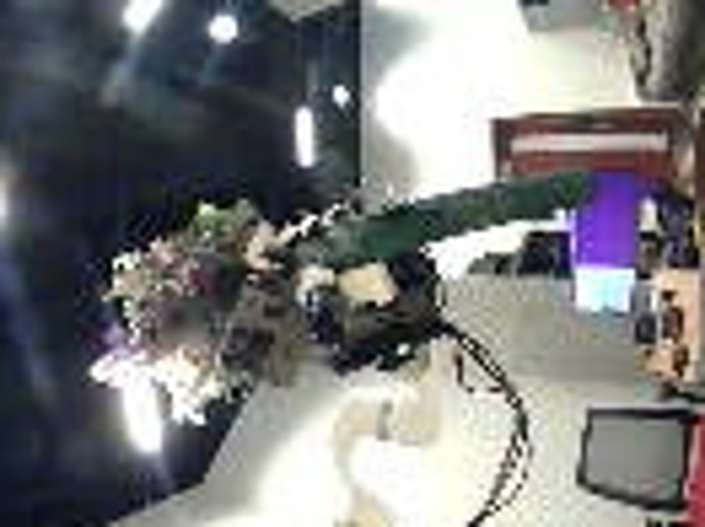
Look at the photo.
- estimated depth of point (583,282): 6.4 feet
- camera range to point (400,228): 1.2 feet
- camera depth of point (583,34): 12.2 feet
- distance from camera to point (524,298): 8.2 feet
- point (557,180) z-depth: 1.0 feet
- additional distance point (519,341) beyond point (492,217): 7.1 feet
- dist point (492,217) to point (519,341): 8.0 feet
